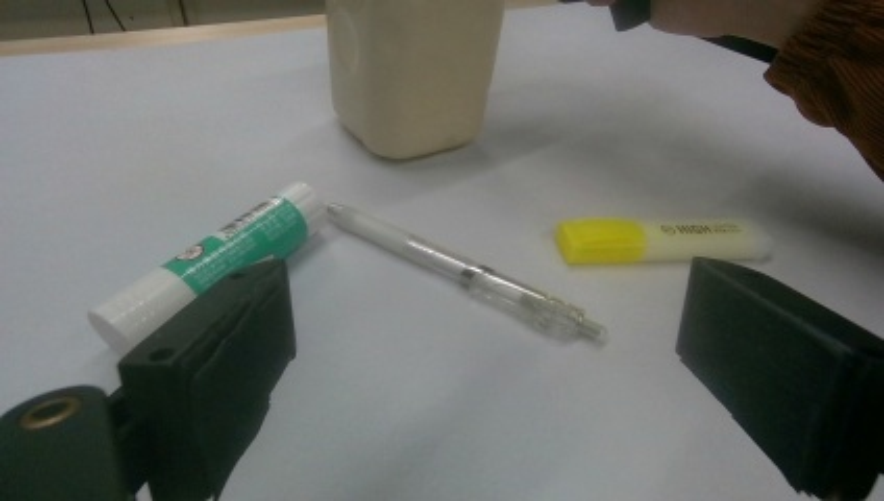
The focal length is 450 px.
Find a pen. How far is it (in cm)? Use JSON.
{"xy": [557, 318], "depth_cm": 19.4}
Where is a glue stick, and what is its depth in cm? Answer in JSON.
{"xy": [272, 230], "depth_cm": 18.8}
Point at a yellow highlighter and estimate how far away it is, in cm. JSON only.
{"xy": [597, 241], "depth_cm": 22.2}
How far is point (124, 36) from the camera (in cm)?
41.2
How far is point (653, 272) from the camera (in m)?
0.229
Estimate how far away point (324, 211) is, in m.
0.212
